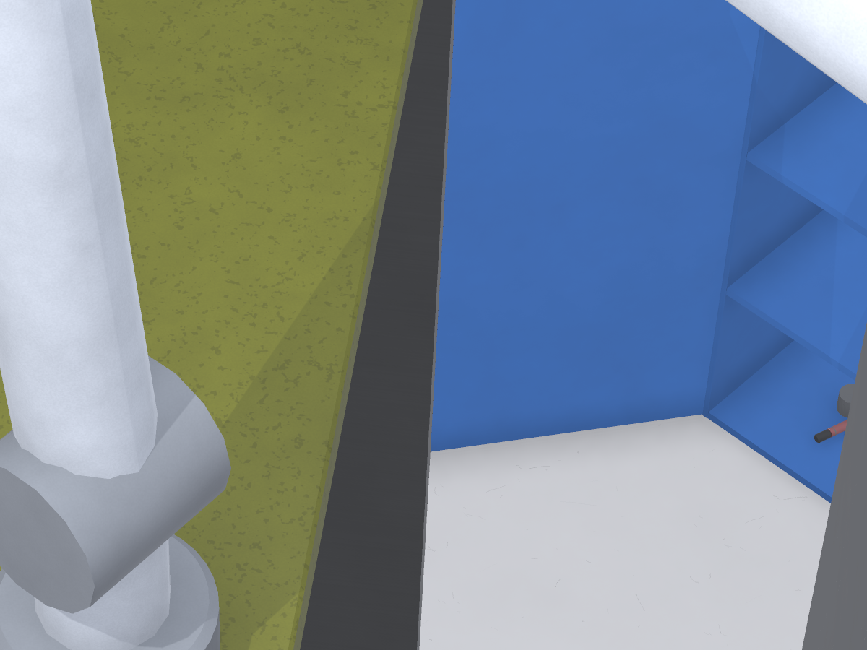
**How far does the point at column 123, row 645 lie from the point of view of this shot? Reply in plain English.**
As far as I can tell, the point at column 123, row 645 is 131 centimetres from the camera.

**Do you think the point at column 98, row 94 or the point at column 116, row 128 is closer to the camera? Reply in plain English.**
Comparing how far the point at column 98, row 94 and the point at column 116, row 128 are from the camera, the nearer is the point at column 98, row 94.

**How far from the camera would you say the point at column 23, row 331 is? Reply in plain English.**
The camera is separated from the point at column 23, row 331 by 119 centimetres.

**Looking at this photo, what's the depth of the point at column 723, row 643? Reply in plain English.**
The camera sees the point at column 723, row 643 at a depth of 248 centimetres.

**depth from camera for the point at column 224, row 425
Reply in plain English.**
The estimated depth of the point at column 224, row 425 from the camera is 144 centimetres.

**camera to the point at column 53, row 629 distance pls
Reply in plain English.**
From the lens, the point at column 53, row 629 is about 131 centimetres away.

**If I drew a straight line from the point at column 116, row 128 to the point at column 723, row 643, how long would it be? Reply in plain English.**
Going straight from the point at column 116, row 128 to the point at column 723, row 643 covers 104 centimetres.

